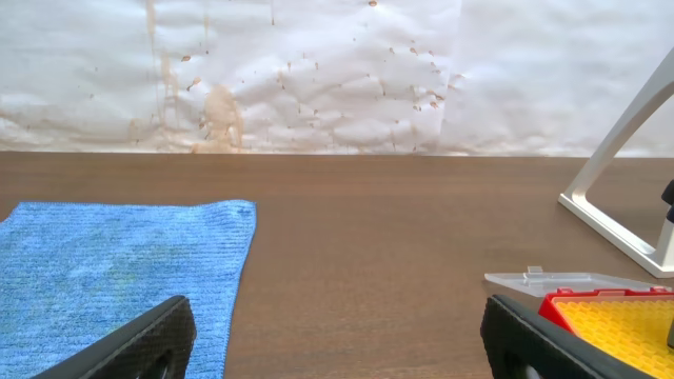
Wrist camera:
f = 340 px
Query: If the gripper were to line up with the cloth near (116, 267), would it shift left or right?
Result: It's left for the cloth near (116, 267).
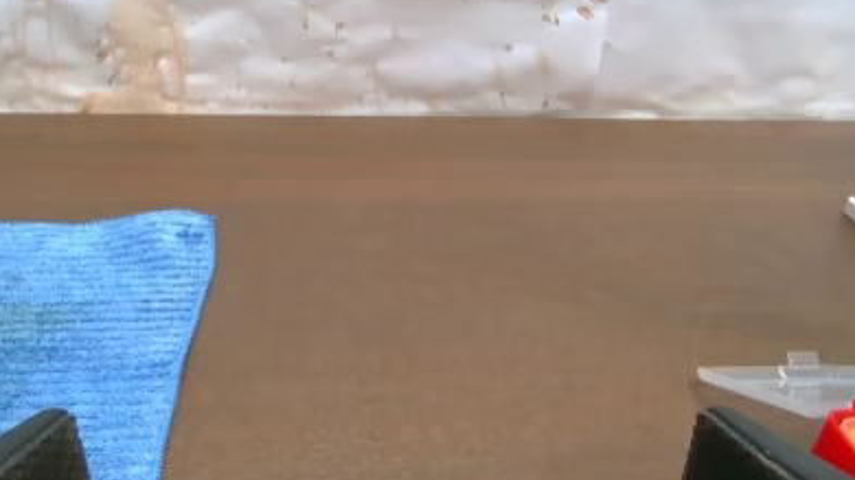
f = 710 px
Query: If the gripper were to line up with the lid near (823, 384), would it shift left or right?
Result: It's right for the lid near (823, 384).
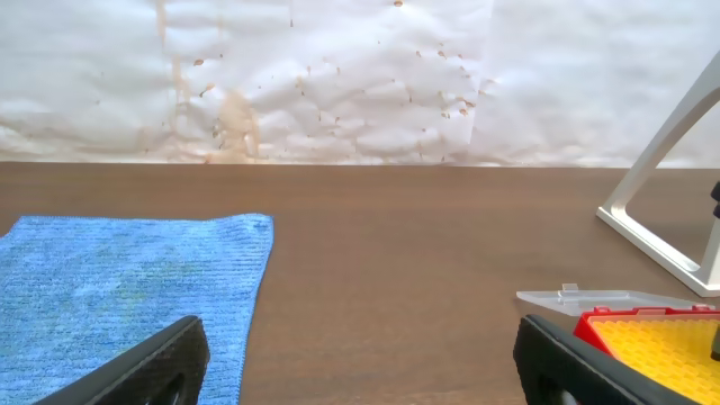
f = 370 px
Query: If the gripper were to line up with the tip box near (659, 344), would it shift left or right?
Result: It's right for the tip box near (659, 344).
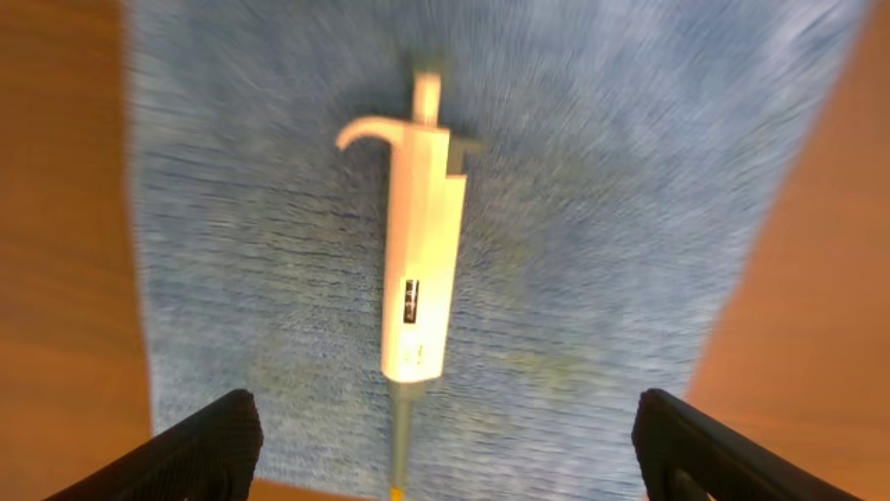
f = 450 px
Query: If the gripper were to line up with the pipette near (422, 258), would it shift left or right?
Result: It's left for the pipette near (422, 258).
